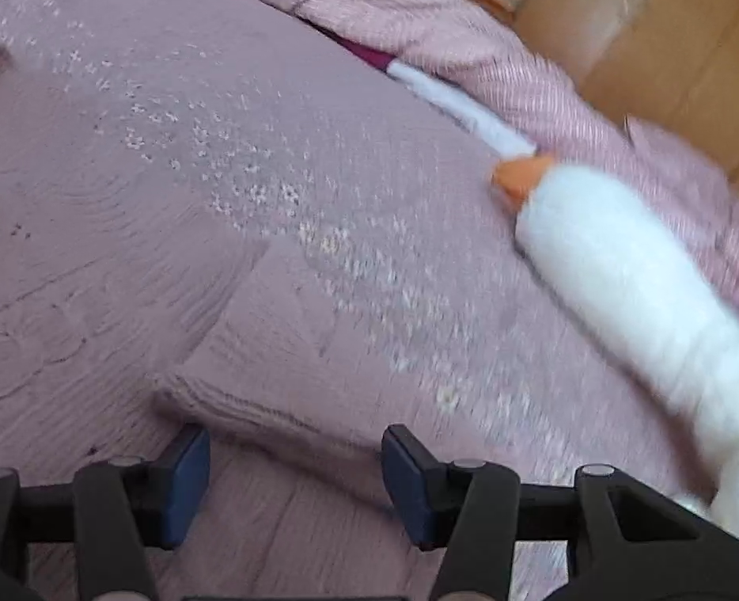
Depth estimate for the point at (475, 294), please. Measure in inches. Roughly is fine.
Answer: 16
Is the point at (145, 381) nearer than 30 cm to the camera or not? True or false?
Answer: True.
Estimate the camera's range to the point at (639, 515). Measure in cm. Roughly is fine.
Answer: 8
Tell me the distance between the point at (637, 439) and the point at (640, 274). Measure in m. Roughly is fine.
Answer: 0.14
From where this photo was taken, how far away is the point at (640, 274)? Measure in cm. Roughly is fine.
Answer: 45
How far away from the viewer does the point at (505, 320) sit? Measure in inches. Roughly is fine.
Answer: 16
